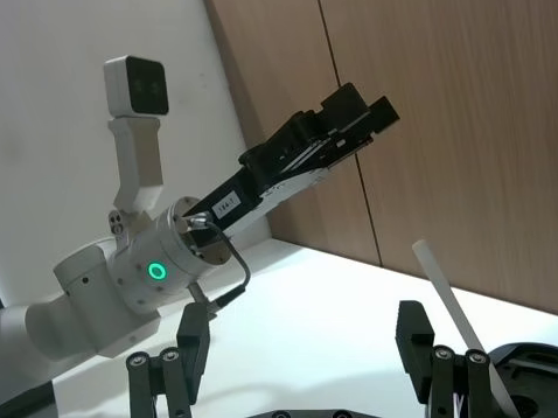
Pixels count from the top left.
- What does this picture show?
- A white robot arm with a black gripper reaches over a bright white surface in front of wood-grain panels, with the black fingers of another gripper along the bottom edge.
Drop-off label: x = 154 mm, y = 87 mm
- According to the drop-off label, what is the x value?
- The x value is 154 mm.
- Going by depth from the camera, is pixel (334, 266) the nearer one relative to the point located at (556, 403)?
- No
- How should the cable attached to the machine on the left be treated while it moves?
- Keep it slack and clear of the moving joints so it doesn't snag or get pulled.
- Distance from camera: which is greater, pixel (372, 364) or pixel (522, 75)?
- Pixel (372, 364)
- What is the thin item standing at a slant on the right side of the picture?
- It is a long, thin white stick or strip.
